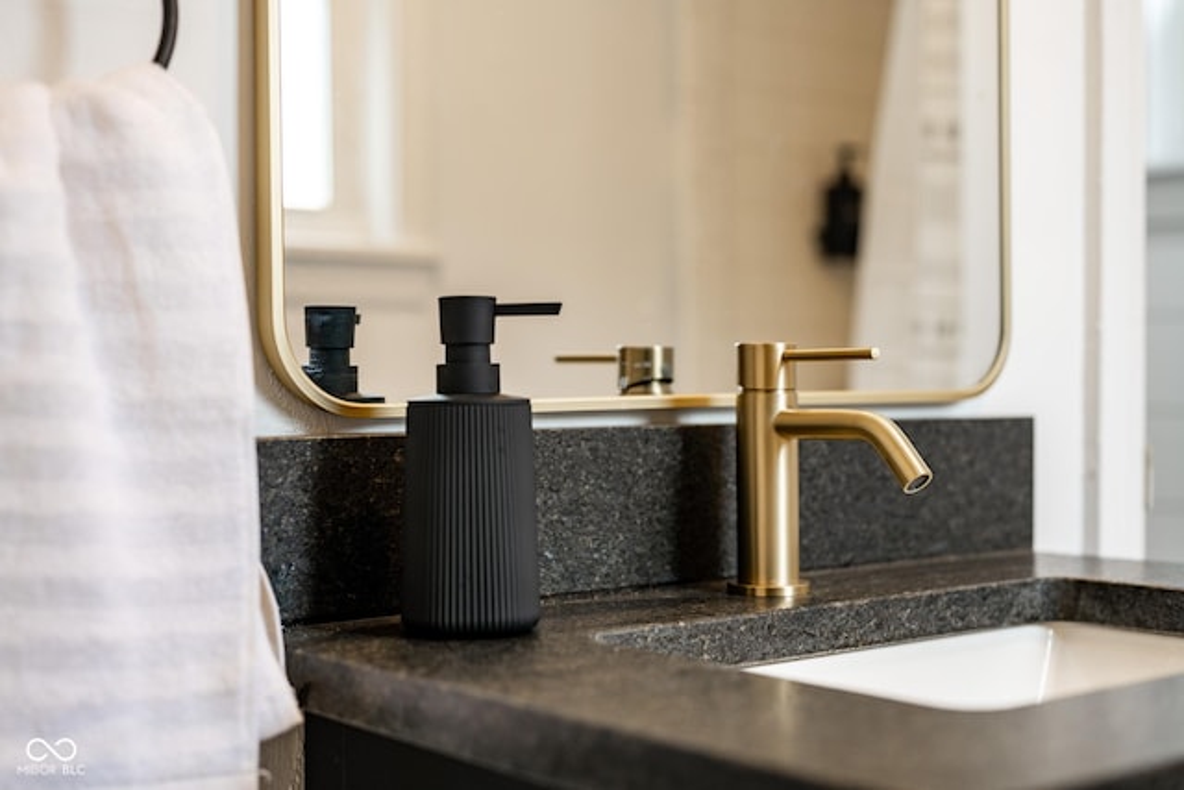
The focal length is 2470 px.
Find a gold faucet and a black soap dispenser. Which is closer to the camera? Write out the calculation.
Gold faucet: pixel (779, 459), depth ~ 154.0 cm
Black soap dispenser: pixel (468, 489), depth ~ 133.5 cm
Comparison: 133.5 < 154.0
Closer: black soap dispenser
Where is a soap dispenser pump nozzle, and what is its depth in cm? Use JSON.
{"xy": [476, 341], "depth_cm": 136.8}
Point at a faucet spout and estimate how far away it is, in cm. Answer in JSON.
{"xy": [864, 432], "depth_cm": 148.1}
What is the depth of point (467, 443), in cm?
133.8
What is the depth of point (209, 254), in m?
1.248
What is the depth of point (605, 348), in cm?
155.6
